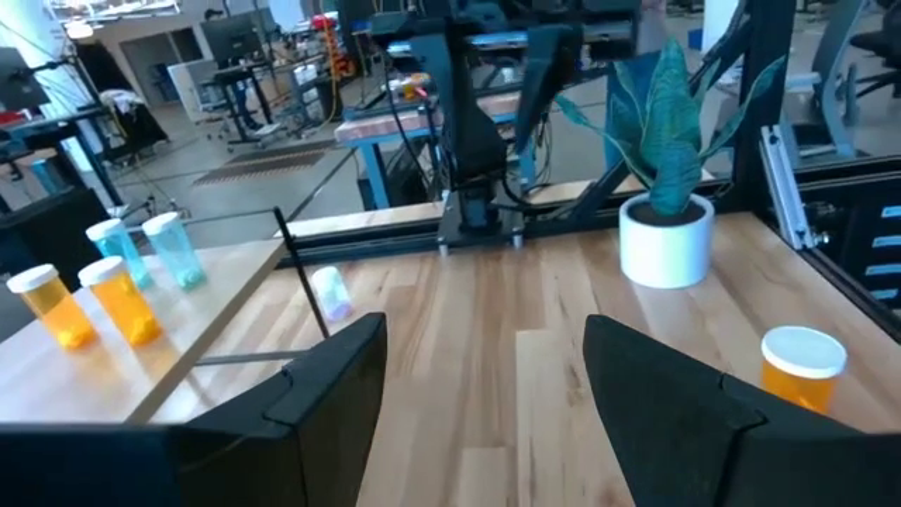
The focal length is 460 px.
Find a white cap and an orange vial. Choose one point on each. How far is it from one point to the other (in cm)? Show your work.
White cap: pixel (803, 351), depth ~ 30.8 cm
Orange vial: pixel (104, 276), depth ~ 30.8 cm
Offset in the image plane ~ 47.9 cm
Depth offset = 30.8 - 30.8 = 0.0 cm
Total distance = sqrt(offset in the image plane**2 + depth offset**2) = sqrt(47.9**2 + 0.0**2) = 47.9 cm
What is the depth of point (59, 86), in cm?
362.6
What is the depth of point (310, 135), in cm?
506.1
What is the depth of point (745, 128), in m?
0.563
